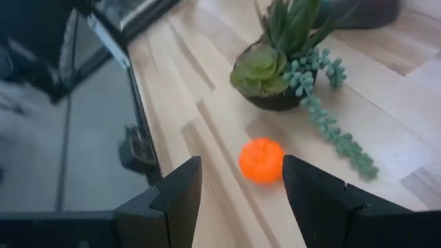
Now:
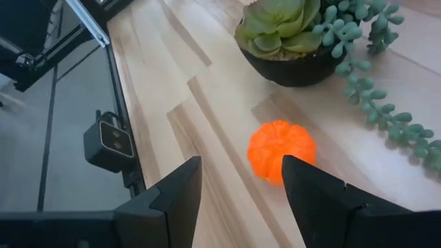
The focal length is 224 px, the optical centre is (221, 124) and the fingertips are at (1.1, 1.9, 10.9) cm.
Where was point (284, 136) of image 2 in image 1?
[264, 150]
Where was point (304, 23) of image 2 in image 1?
[277, 70]
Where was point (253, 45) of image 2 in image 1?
[242, 86]
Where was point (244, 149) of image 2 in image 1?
[240, 158]
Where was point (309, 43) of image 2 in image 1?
[280, 86]
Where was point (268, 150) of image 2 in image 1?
[254, 159]
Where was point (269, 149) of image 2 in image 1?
[255, 158]
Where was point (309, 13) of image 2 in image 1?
[280, 64]
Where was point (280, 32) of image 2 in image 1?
[261, 77]
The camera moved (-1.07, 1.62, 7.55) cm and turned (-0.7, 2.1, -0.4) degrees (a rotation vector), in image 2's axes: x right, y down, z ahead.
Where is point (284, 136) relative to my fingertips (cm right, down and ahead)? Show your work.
In image 1: (264, 150)
Lens distortion: small
Without the rotation = (264, 150) rotated by (0.7, -2.1, 0.4) degrees = (255, 147)
Shift in x = 255 − 284 = -29 px
Pixels from centre = 255 − 221 = 34 px
Depth = (focal length × move right − pixels from centre × move ahead) / shift = (224 × (-1.07) − 34 × 7.55) / (-29) = (-239.68 − 256.7) / (-29) = -496.38 / (-29) = 17.1 cm
Right of the camera = (x − centre x) × depth / focal length = (284 − 221) × 17.1 / 224 = 4.8 cm
Down from the camera = (y − centre y) × depth / focal length = (136 − 124) × 17.1 / 224 = 0.9 cm
From the fingertips = (right, down, depth) − fingertips = (4.8, 0.9, 17.1) − (1.1, 1.9, 10.9) = (3.7, -1.0, 6.2) cm
Between the fingers? no
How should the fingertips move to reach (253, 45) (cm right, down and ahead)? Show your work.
In image 1: (242, 86)
Lens distortion: small
Without the rotation = (242, 86) rotated by (0.7, -2.1, 0.4) degrees = (234, 83)
Shift in y = 83 − 45 = 38 px
Pixels from centre = 83 − 124 = -41 px
Depth = (focal length × move down − pixels from centre × move ahead) / shift = (224 × 1.62 − (-41) × 7.55) / 38 = (362.88 − (-309.55)) / 38 = 672.43 / 38 = 17.7 cm
Right of the camera = (x − centre x) × depth / focal length = (253 − 221) × 17.7 / 224 = 2.5 cm
Down from the camera = (y − centre y) × depth / focal length = (45 − 124) × 17.7 / 224 = -6.2 cm
From the fingertips = (right, down, depth) − fingertips = (2.5, -6.2, 17.7) − (1.1, 1.9, 10.9) = (1.4, -8.1, 6.8) cm
Between the fingers? no
